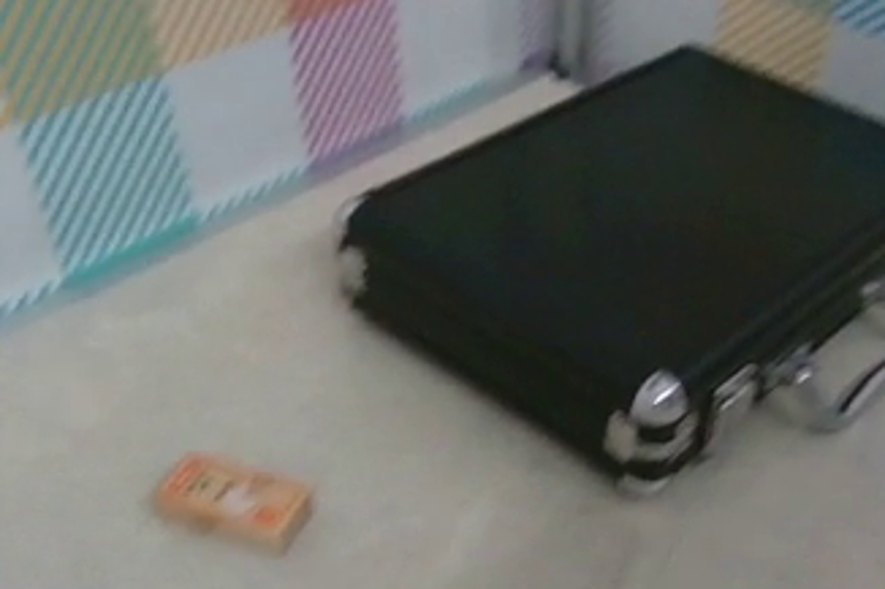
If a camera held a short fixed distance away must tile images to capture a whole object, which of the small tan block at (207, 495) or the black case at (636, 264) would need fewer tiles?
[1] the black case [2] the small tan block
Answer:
2
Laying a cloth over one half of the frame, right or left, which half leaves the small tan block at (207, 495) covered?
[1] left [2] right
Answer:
1
